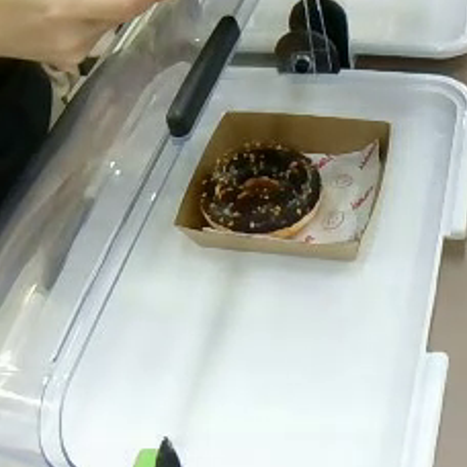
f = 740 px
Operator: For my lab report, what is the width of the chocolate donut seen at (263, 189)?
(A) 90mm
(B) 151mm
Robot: A
